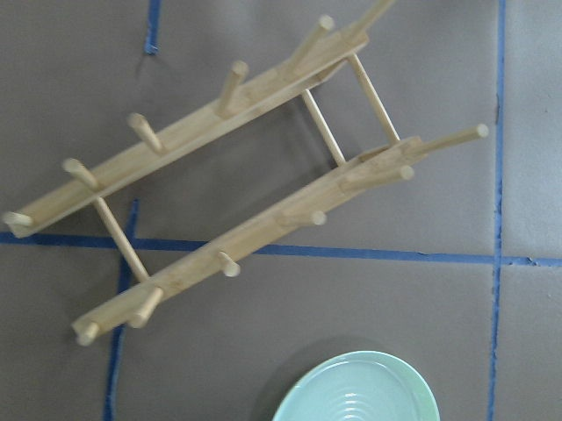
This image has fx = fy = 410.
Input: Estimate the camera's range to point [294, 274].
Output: Its depth is about 400 millimeters.
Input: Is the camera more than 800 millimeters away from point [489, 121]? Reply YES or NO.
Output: NO
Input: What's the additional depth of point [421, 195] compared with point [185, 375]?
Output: My estimate is 80 millimeters.
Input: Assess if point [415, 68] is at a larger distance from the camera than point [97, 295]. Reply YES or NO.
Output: YES
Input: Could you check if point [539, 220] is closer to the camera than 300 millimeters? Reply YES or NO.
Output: NO
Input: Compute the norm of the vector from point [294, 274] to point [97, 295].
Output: ~178 millimeters
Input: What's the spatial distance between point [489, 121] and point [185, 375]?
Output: Roughly 430 millimeters.
